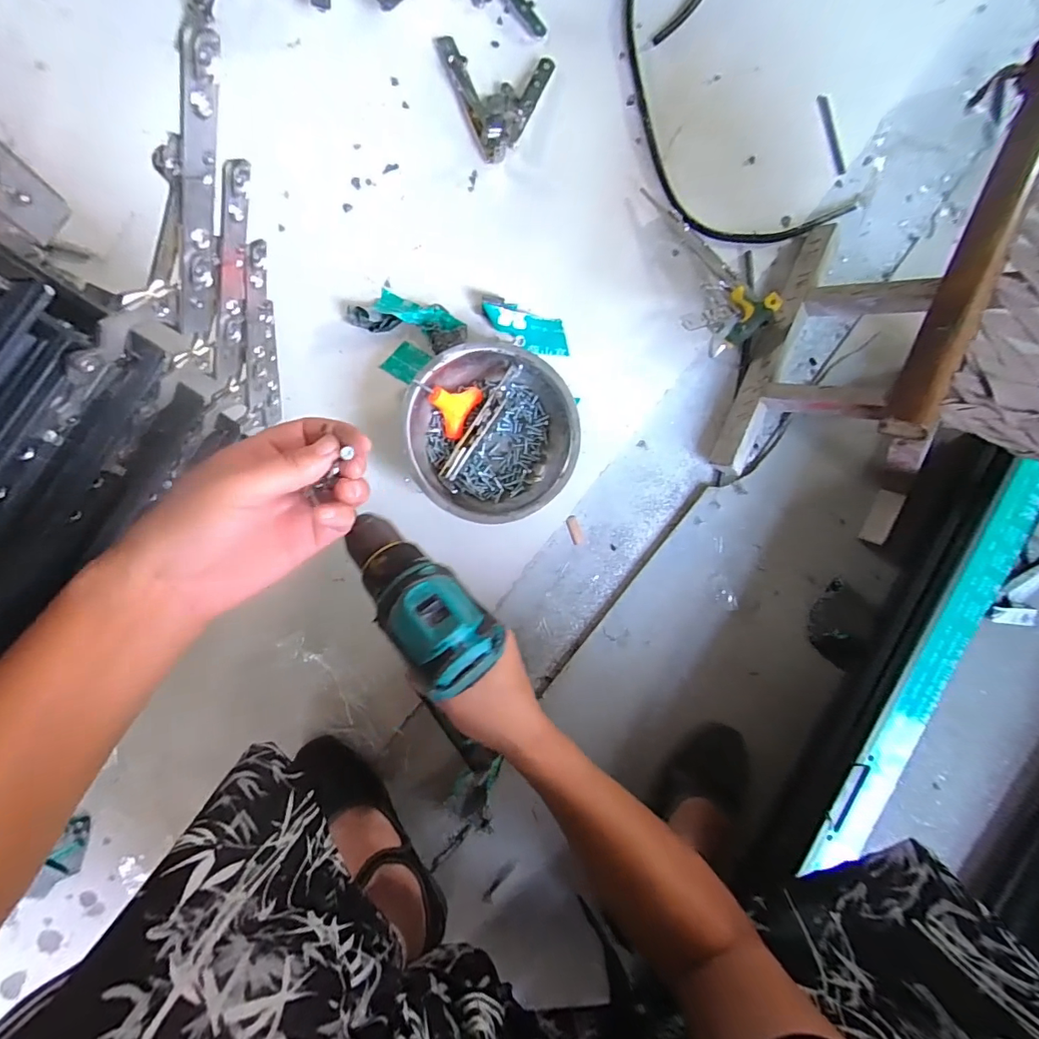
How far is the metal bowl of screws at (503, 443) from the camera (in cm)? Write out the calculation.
Endpoints: (491, 341), (491, 524)
True size ≈ 20.0 cm
Apparent size = 524 − 341 = 183 px
Focal length ≈ 480 px
Distance from the camera = focal length × true size ÷ apparent size = 480 × 20.0 ÷ 183 = 52.5 cm
